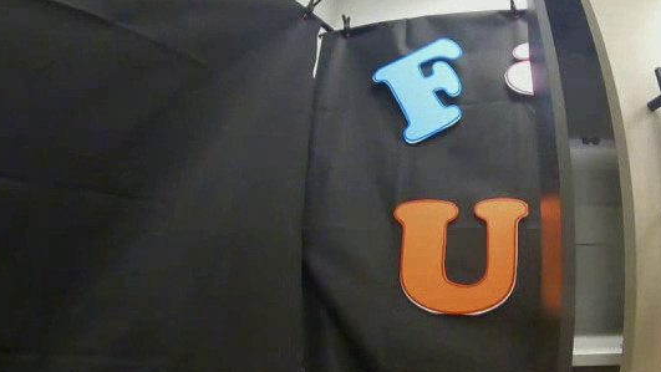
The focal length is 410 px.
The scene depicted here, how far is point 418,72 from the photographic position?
1076 millimetres

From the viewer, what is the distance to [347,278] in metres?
0.904

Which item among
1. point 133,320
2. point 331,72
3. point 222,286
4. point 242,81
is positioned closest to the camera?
point 133,320

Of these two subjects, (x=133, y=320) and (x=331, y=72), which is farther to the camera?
(x=331, y=72)

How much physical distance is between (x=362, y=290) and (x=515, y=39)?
35.64 inches

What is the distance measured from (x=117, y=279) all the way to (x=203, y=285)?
188mm

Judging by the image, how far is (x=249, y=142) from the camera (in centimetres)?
94.9

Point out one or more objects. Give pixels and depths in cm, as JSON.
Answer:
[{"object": "cabinet", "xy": [558, 200], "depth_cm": 36.9}]

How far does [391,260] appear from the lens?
0.875 metres

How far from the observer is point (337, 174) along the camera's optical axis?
3.361ft

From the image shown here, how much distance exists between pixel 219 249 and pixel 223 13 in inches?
26.17

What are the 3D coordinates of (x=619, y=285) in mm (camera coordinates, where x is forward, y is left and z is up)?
(508, -468, -177)

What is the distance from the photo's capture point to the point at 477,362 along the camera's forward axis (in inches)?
27.31

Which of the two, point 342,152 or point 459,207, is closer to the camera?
point 459,207

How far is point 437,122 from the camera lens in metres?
0.980

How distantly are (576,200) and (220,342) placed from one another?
2.534ft

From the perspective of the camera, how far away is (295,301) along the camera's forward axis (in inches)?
35.93

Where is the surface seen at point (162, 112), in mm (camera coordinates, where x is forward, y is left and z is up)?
(796, 366, 184)
